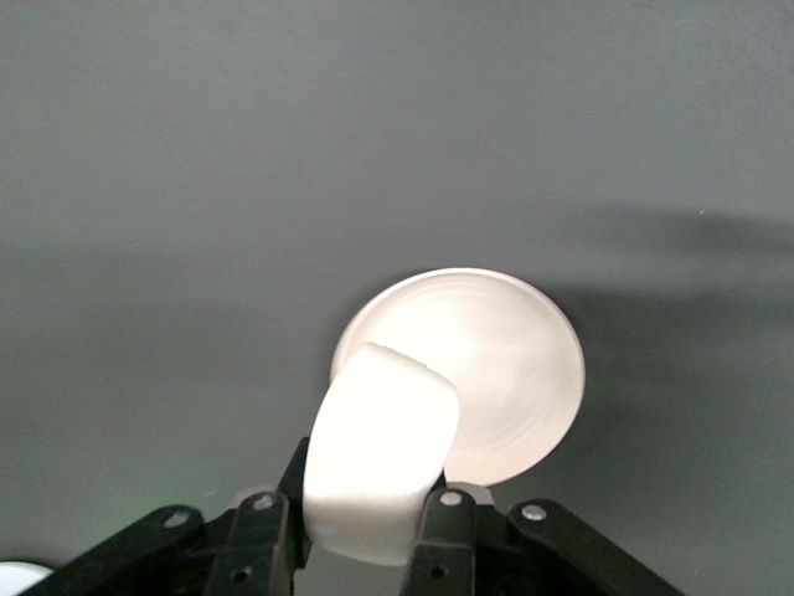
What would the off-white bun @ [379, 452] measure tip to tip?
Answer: Looks like 5.6 cm.
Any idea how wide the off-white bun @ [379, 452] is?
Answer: Approximately 3.6 cm.
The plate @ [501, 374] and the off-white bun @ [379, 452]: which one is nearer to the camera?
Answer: Going with the off-white bun.
